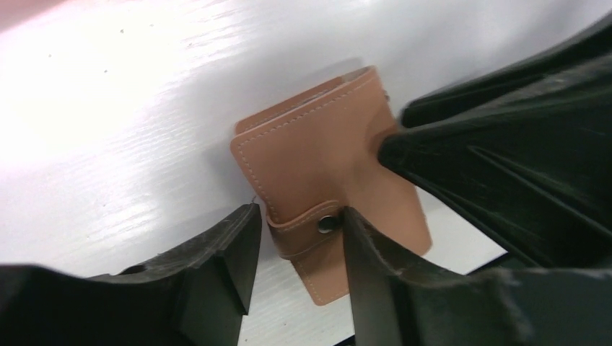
The distance from the fingertips to the tan cover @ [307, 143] is 1.4 in.
